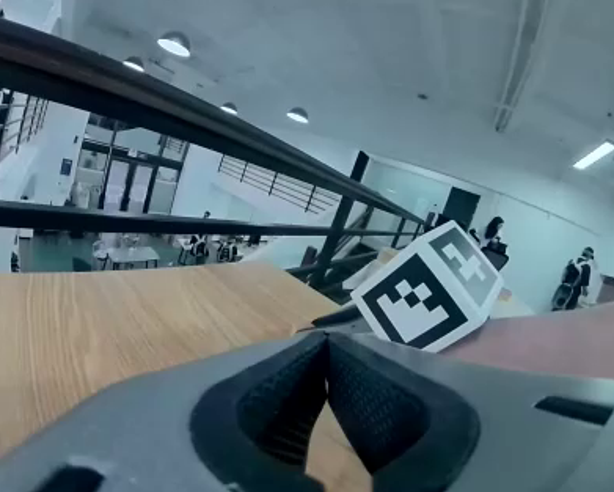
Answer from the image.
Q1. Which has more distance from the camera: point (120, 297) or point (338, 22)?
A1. Of point (338, 22) and point (120, 297), the one with the larger depth is point (338, 22).

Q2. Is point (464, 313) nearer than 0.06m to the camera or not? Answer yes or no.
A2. no

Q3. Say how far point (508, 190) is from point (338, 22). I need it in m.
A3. Point (508, 190) and point (338, 22) sit about 4.41m from each other.

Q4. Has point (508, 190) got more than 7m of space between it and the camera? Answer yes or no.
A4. no

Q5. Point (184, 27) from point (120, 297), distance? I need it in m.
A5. The segment joining point (184, 27) and point (120, 297) has a length of 5.63m.

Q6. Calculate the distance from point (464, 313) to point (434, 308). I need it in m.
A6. Point (464, 313) and point (434, 308) are 0.02m apart.

